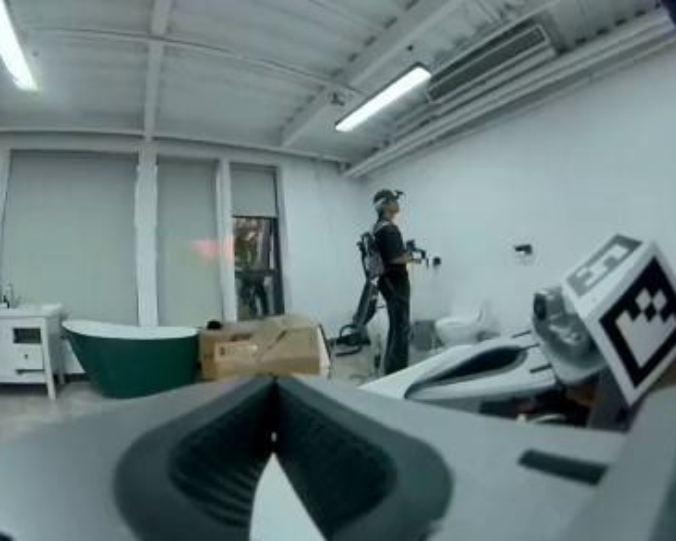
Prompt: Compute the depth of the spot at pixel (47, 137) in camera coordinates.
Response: 1.790 m or so.

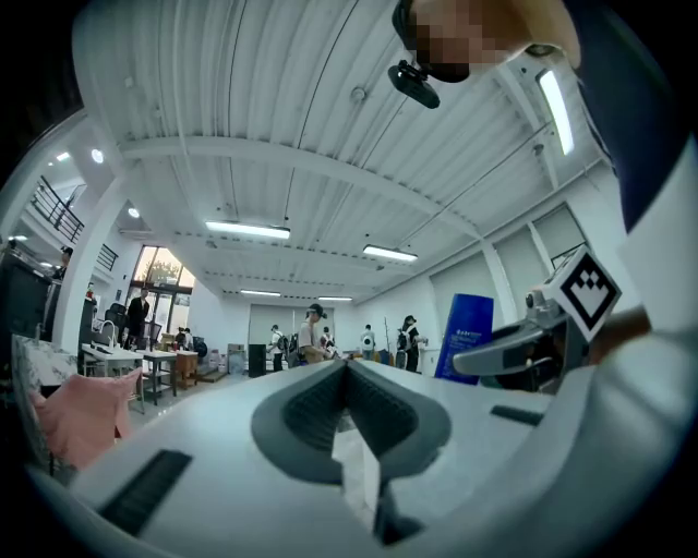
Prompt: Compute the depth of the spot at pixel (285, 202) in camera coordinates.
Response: 2.041 m or so.

